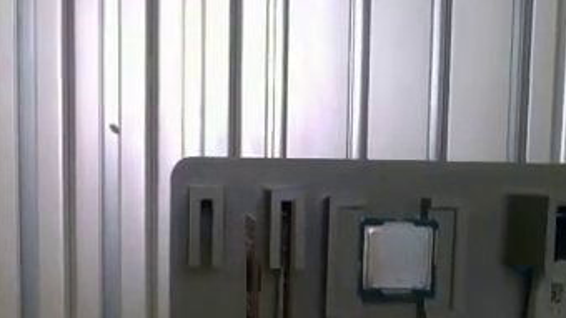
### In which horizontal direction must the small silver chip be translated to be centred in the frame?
left

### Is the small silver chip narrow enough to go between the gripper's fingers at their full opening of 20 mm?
no

